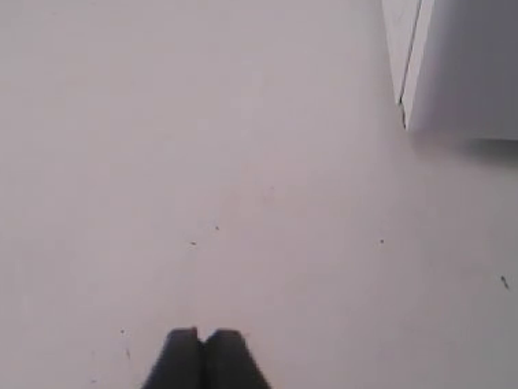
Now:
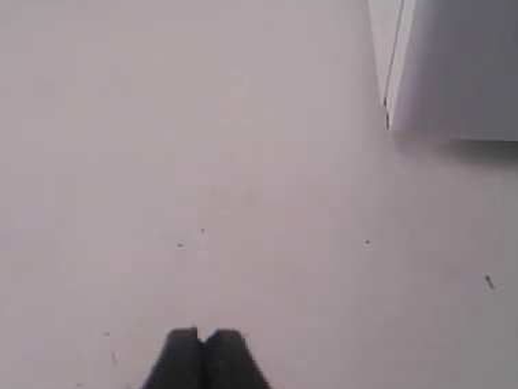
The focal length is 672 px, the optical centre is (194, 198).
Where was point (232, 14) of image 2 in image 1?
[244, 13]
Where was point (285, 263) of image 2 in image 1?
[299, 263]
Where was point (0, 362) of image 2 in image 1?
[13, 358]
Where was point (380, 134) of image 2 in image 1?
[394, 134]
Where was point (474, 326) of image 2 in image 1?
[490, 328]
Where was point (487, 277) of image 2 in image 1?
[502, 277]
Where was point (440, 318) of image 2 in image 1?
[456, 319]
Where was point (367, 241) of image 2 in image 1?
[382, 242]
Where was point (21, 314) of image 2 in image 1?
[34, 311]
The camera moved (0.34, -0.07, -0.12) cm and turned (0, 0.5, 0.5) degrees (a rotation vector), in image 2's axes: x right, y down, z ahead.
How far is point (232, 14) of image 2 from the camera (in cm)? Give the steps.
Match in image 1: (244, 13)
Lens distortion: small
Corrected for the turn = (244, 13) rotated by (0, -0.5, -0.5) degrees = (236, 13)
Disparity in x = 236 - 232 = 4 px, too small to triangulate
Estimated depth ≈ 50.1 cm
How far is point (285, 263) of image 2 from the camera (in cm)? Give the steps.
Match in image 1: (299, 263)
Lens distortion: small
Corrected for the turn = (299, 263) rotated by (0, -0.5, -0.5) degrees = (294, 262)
Disparity in x = 294 - 285 = 9 px, too small to triangulate
Estimated depth ≈ 30.7 cm
